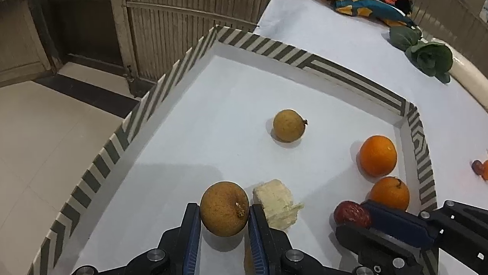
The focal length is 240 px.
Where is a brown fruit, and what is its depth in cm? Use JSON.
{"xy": [225, 204], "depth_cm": 11.1}
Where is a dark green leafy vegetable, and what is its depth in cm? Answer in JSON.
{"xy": [403, 36], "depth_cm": 31.5}
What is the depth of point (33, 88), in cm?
126.6
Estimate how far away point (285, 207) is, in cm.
12.1
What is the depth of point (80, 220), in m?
0.114
